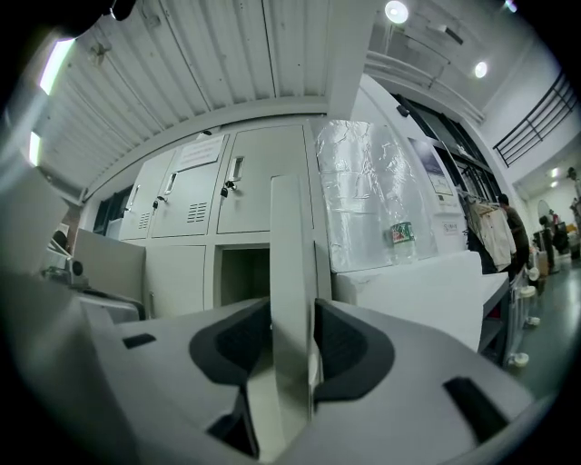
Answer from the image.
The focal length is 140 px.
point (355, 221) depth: 405 millimetres
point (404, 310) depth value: 233 millimetres
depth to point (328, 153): 477 millimetres
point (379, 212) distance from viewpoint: 409 millimetres
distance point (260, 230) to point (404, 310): 392 millimetres
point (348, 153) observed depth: 476 millimetres
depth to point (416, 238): 375 millimetres
